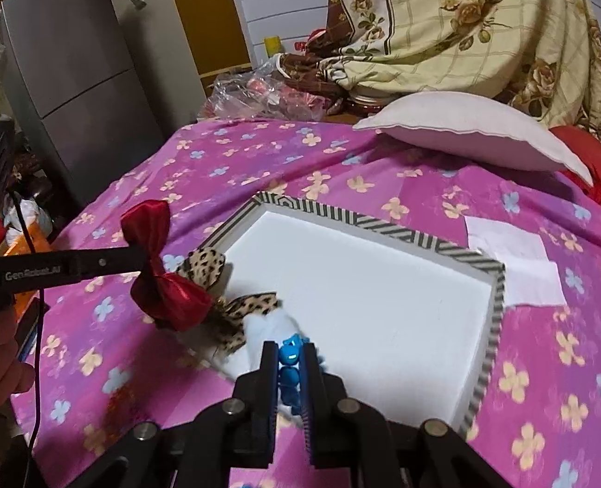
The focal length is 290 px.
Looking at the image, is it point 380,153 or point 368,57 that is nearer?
point 380,153

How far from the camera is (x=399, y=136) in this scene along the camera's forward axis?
43.5cm

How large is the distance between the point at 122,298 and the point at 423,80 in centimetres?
85.3

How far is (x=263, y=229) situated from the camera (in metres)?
0.390

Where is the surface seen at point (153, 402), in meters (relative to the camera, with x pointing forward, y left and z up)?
(0.227, 0.149, -0.158)

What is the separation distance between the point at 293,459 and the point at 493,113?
545 mm

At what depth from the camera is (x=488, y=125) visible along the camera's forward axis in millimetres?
344

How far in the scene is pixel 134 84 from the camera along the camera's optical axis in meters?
1.080

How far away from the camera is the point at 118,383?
244mm

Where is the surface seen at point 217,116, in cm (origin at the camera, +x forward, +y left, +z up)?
(82.1, 25.6, 41.5)

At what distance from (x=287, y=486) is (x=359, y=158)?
50.3 centimetres

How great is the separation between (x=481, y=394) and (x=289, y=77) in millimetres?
910

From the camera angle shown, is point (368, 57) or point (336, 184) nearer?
point (336, 184)

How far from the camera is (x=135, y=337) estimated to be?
0.950 feet

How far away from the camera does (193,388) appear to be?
23.6 cm

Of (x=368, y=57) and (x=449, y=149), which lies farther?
(x=368, y=57)

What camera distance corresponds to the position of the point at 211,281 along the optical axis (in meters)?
0.305
